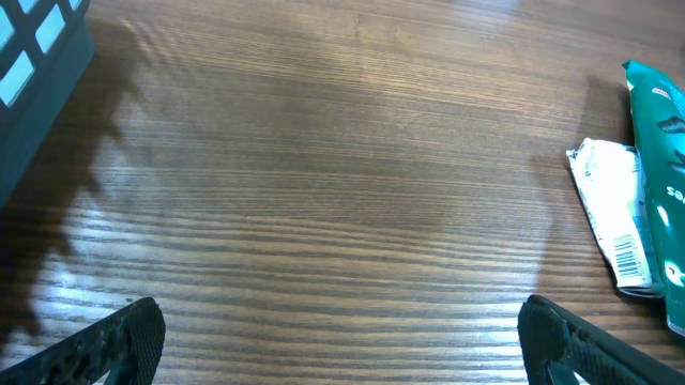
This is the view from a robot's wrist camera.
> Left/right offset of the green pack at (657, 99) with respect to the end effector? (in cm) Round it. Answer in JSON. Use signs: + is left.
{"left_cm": -27}
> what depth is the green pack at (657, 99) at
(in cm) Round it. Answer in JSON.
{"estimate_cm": 29}
